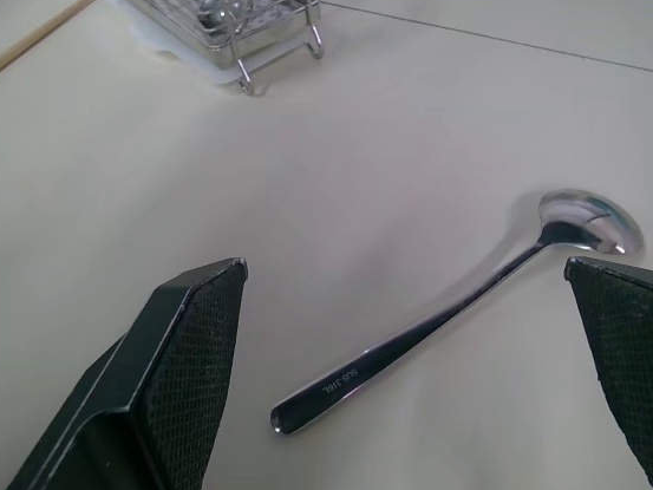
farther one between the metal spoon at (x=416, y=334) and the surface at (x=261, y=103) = the surface at (x=261, y=103)
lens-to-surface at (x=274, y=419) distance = 16.2 cm
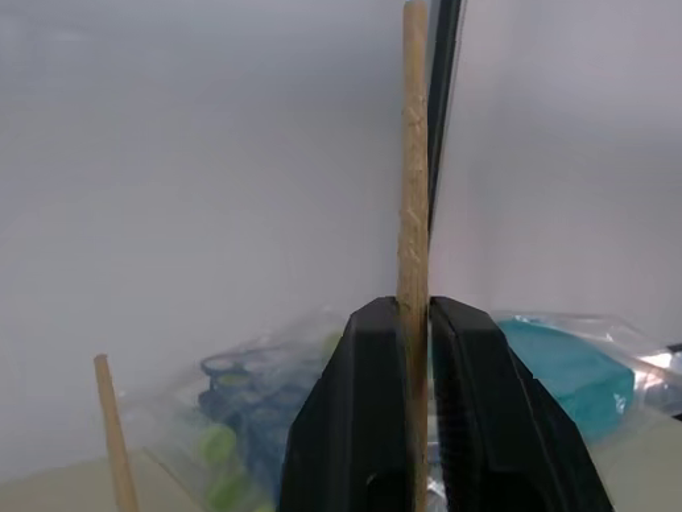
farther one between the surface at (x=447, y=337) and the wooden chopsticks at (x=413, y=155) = the wooden chopsticks at (x=413, y=155)
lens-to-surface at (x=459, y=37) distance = 71.8 cm
